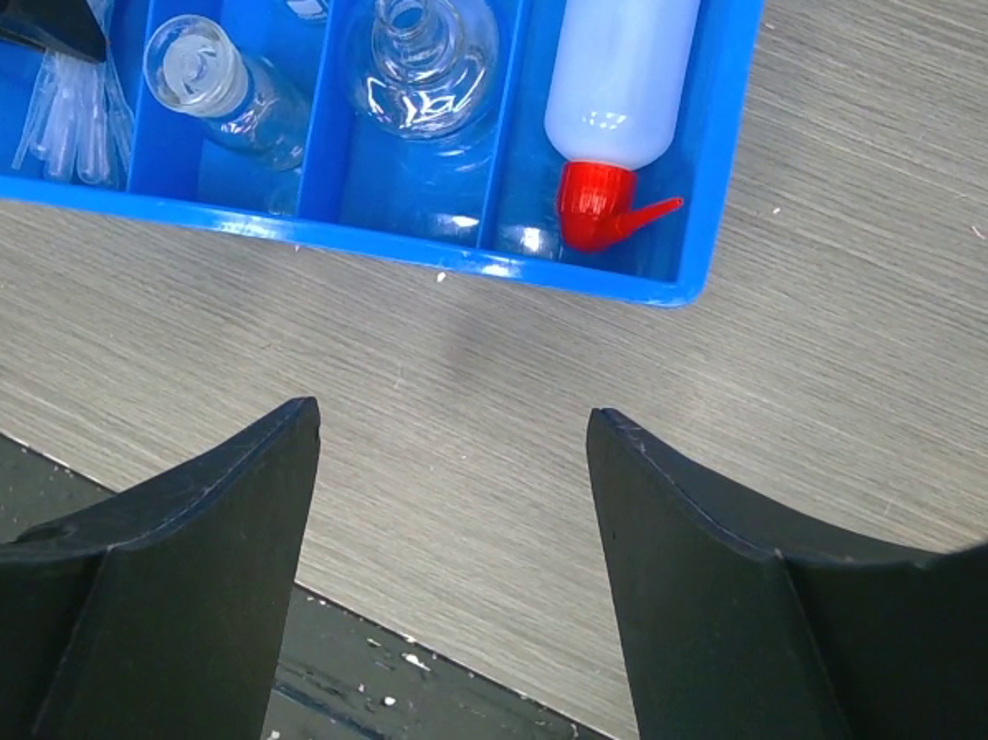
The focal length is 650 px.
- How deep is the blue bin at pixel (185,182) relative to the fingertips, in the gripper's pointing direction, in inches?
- Close to 7.9 inches.
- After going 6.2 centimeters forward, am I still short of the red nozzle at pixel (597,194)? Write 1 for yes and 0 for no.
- 1
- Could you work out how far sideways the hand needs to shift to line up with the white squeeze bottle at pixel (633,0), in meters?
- I'd say 0.074 meters right.
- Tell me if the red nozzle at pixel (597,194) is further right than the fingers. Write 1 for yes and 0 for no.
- 1
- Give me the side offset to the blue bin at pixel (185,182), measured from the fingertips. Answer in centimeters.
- That's 14.4 centimeters left.
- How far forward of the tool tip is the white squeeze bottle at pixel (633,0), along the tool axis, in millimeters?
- Around 203 millimeters forward.
